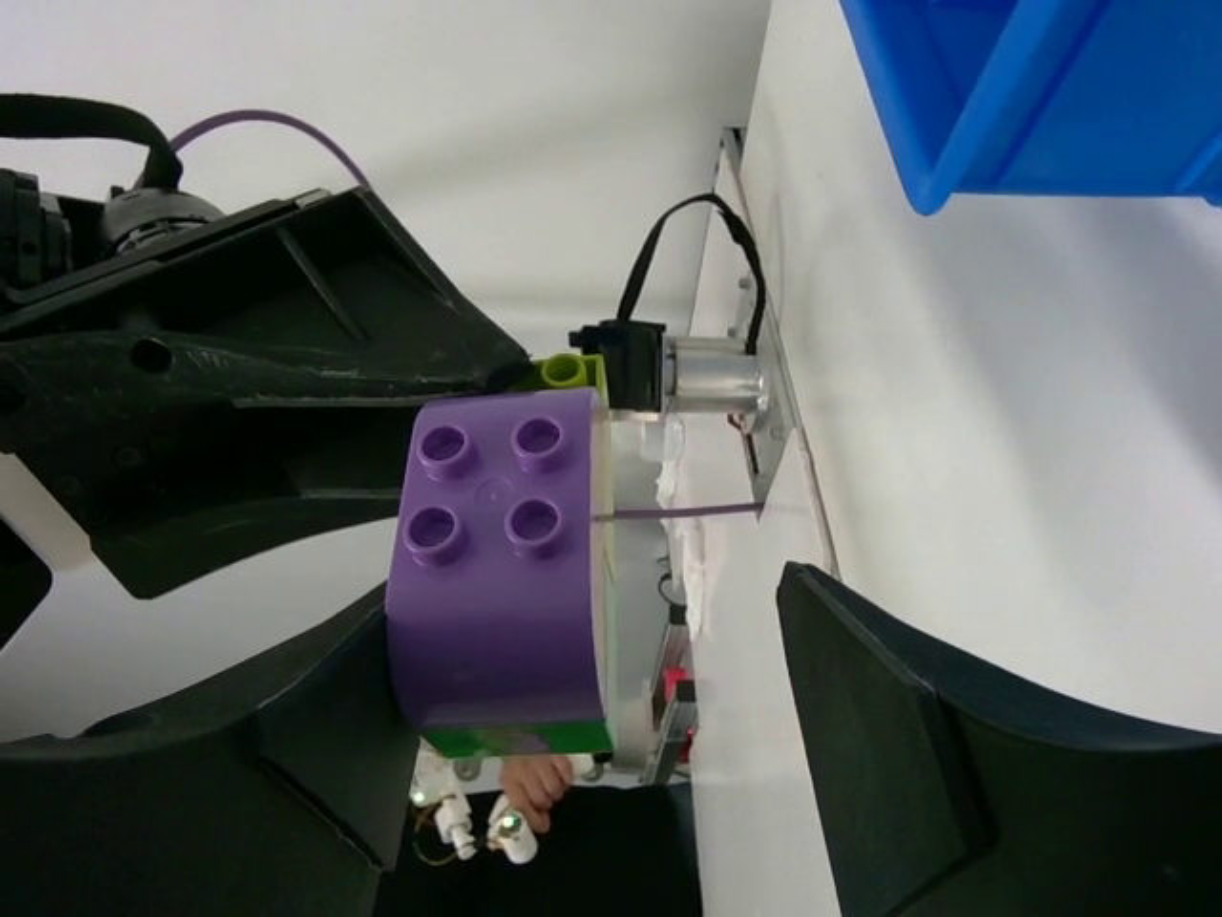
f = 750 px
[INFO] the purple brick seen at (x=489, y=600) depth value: 0.11 m
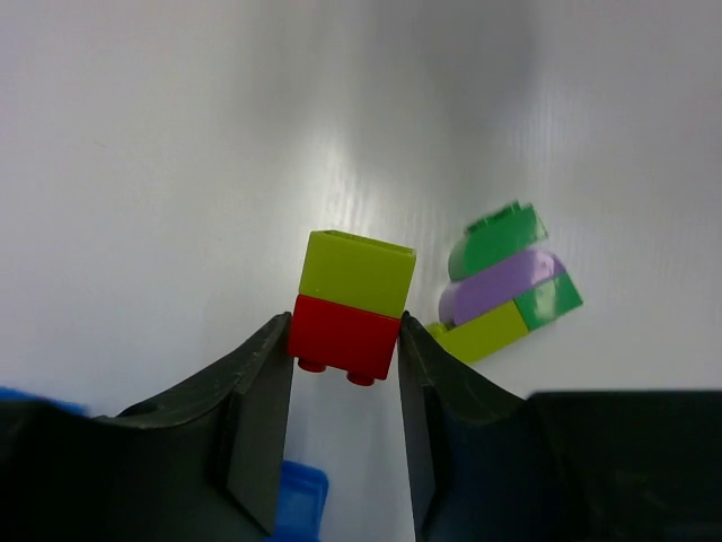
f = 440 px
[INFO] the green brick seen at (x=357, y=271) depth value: 0.13 m
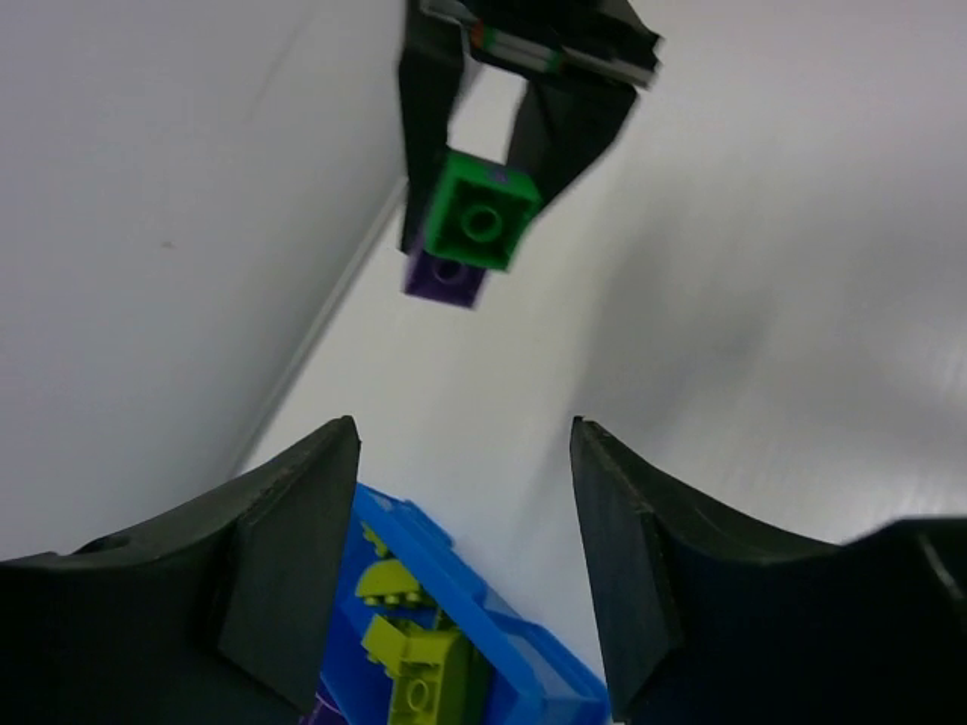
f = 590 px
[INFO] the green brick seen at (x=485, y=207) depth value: 0.20 m
